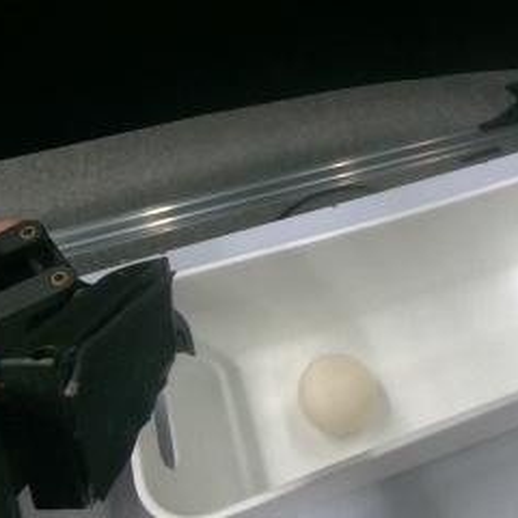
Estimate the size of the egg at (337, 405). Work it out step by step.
True size ≈ 4.5 cm
Endpoints: (337, 355), (337, 434)
Size in the image = 434 - 355 = 79 px
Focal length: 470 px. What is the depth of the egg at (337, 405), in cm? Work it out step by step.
Distance = focal length * true size / size in the image = 470 * 4.5 / 79 = 26.8 cm
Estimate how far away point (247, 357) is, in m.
0.273
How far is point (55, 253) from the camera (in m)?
0.165
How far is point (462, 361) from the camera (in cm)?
27.7
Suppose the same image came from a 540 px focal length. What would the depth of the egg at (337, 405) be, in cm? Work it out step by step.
Distance = focal length * true size / size in the image = 540 * 4.5 / 79 = 30.8 cm
